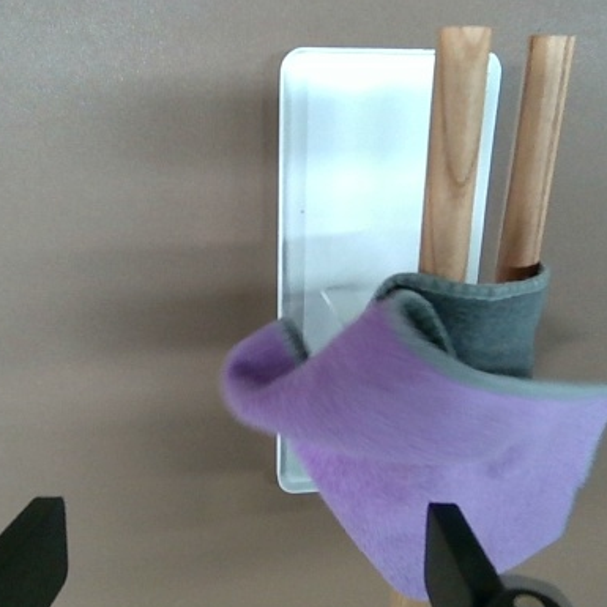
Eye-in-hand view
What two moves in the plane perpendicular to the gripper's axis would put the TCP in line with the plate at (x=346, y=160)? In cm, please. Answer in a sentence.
The in-plane displacement from the gripper axis to the plate at (x=346, y=160) amounts to 3.9 centimeters to the right and 12.2 centimeters up.
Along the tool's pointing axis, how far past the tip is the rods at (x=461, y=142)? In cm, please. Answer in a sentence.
The approach-axis offset between the TCP and the rods at (x=461, y=142) is 2.2 centimeters.
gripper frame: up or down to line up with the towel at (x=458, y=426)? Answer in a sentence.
In the end effector's frame, pointing straight at the towel at (x=458, y=426) requires the gripper to move up.
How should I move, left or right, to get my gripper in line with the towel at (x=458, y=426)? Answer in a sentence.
In the photo, the towel at (x=458, y=426) is found to the right of the gripper.
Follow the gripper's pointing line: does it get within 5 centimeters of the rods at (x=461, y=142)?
Nope
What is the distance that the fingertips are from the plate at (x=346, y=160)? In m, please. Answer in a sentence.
The straight-line distance between the gripper tips and the plate at (x=346, y=160) is 0.195 meters.
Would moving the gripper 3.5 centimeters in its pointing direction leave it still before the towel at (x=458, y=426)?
Nope
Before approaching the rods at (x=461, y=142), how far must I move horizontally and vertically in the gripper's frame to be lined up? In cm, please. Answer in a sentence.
To center the rods at (x=461, y=142) on the tool axis, the gripper moves 6.1 centimeters to the right and 10.8 centimeters up.
